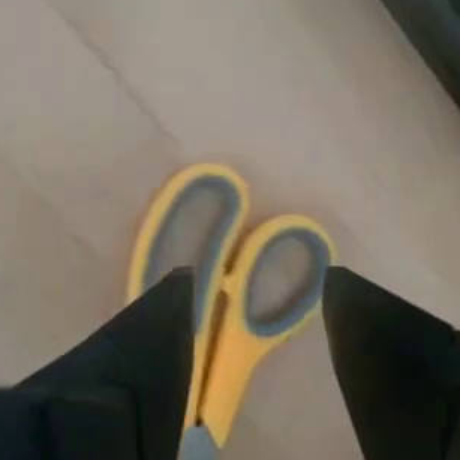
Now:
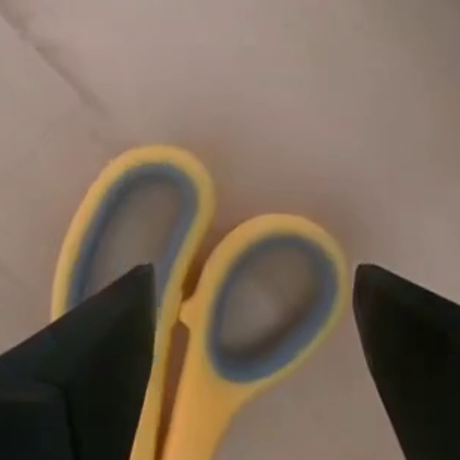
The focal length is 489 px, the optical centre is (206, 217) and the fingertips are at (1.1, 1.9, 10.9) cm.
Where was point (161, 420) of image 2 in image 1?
[205, 366]
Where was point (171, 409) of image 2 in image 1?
[212, 359]
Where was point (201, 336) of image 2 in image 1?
[237, 303]
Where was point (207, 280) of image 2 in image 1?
[242, 262]
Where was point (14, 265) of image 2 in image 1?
[99, 249]
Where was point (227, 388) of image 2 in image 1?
[253, 342]
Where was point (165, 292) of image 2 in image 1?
[212, 271]
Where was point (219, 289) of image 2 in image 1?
[250, 270]
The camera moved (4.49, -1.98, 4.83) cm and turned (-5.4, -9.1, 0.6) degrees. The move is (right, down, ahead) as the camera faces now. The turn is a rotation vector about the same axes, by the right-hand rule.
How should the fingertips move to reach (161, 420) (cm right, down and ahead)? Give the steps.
Same point in image 1: (205, 366)
Lens distortion: small
With the camera's turn undone = (205, 366) rotated by (5.4, 9.1, -0.6) degrees = (284, 318)
Disparity in x = 284 − 161 = 123 px
Pixels from centre = 284 − 206 = 78 px
Depth = (focal length × move right − pixels from centre × move ahead) / disparity = (489 × 4.49 − 78 × 4.83) / 123 = (2195.61 − 376.74) / 123 = 1818.87 / 123 = 14.8 cm
Right of the camera = (x − centre x) × depth / focal length = (161 − 206) × 14.8 / 489 = -1.4 cm
Down from the camera = (y − centre y) × depth / focal length = (420 − 217) × 14.8 / 489 = 6.1 cm
From the fingertips = (right, down, depth) − fingertips = (-1.4, 6.1, 14.8) − (1.1, 1.9, 10.9) = (-2.5, 4.2, 3.9) cm
Would the fingertips close on that exact spot? no
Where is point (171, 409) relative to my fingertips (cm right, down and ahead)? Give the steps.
Same point in image 1: (212, 359)
Lens distortion: small
With the camera's turn undone = (212, 359) rotated by (5.4, 9.1, -0.6) degrees = (291, 311)
Disparity in x = 291 − 171 = 120 px
Pixels from centre = 291 − 206 = 85 px
Depth = (focal length × move right − pixels from centre × move ahead) / disparity = (489 × 4.49 − 85 × 4.83) / 120 = (2195.61 − 410.55) / 120 = 1785.06 / 120 = 14.9 cm
Right of the camera = (x − centre x) × depth / focal length = (171 − 206) × 14.9 / 489 = -1.1 cm
Down from the camera = (y − centre y) × depth / focal length = (409 − 217) × 14.9 / 489 = 5.9 cm
From the fingertips = (right, down, depth) − fingertips = (-1.1, 5.9, 14.9) − (1.1, 1.9, 10.9) = (-2.2, 4.0, 4.0) cm
Would the fingertips close on that exact spot? no
